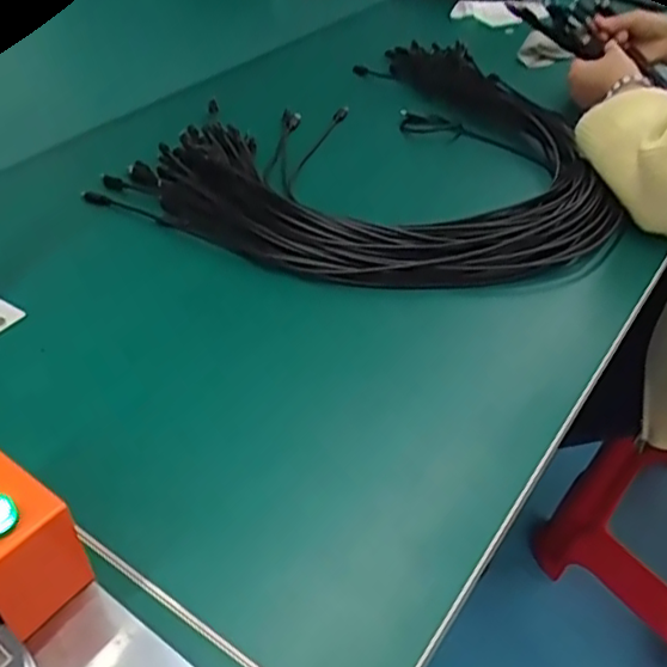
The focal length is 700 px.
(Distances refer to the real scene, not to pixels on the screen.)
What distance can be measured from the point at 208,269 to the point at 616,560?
33.07 inches

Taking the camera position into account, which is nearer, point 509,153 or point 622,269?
point 622,269

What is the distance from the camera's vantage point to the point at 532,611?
1207 mm

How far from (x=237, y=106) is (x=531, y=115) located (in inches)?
14.17

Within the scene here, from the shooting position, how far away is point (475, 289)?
613mm

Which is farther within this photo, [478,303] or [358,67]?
[358,67]

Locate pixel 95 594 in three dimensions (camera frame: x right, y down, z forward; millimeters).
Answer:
(-124, 136, 364)

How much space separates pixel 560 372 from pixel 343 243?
0.23m

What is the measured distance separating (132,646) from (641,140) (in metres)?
0.60

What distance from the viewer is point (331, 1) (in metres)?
1.40

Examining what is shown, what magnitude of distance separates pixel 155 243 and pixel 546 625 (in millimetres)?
960

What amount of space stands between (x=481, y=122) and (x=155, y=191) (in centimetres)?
44.2

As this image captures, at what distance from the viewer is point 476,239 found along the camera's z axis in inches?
24.35

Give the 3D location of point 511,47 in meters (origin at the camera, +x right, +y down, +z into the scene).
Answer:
(0.275, -0.443, 1.083)

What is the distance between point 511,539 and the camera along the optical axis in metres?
1.23

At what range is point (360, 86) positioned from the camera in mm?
941

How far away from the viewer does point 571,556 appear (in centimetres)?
116.3

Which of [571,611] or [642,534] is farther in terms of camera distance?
[642,534]

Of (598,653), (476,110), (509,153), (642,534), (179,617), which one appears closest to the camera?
(179,617)

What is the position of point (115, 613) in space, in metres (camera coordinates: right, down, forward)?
(-0.111, 0.142, 0.355)

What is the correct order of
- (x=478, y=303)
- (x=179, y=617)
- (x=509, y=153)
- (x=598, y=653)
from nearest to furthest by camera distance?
(x=179, y=617) → (x=478, y=303) → (x=509, y=153) → (x=598, y=653)

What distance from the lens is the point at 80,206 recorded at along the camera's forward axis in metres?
0.70

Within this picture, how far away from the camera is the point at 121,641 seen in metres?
0.34
